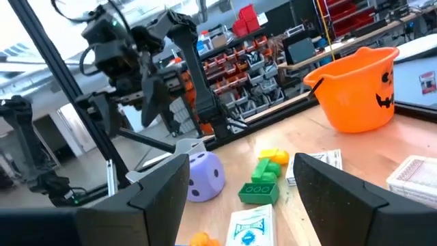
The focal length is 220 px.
The purple die seen at <205, 176> lies ahead of the gripper tips, along the gripper axis, by 27.7 cm.
For alignment with the purple die seen at <205, 176>, the direction of travel is left.
